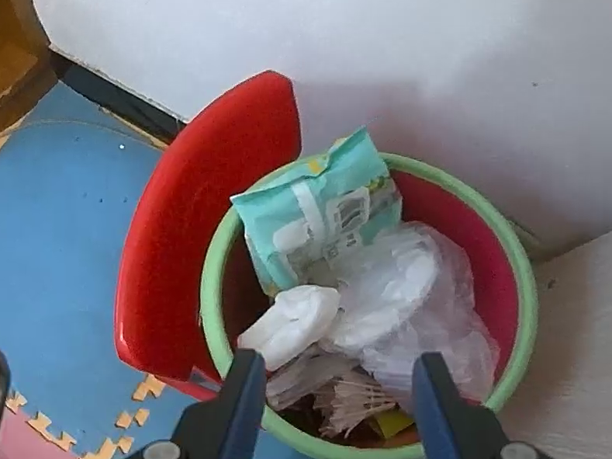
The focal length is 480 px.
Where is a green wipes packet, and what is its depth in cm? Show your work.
Position in the image: (319, 217)
Edges: (249, 252), (391, 182)
Size in pixels = √((391 - 249)² + (252 - 182)²) = 158 px
Physical size ≈ 11.9 cm
Distance from the camera = focal length · physical size / size in pixels = 480 · 11.9 / 158 = 36.2 cm
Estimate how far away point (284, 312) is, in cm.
33.7
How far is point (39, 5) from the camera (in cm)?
61.7
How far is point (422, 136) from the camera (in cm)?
50.4
